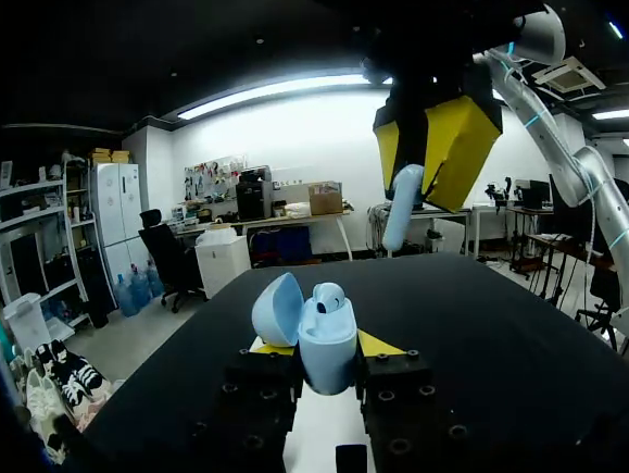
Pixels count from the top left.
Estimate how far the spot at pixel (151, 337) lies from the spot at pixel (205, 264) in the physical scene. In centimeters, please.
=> 94 cm
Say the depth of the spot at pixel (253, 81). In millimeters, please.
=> 2576 mm
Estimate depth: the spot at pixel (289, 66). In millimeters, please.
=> 2424 mm
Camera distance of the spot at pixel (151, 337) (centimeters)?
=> 156 cm
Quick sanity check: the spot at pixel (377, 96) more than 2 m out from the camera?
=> Yes
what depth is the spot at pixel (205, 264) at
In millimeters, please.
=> 2144 mm
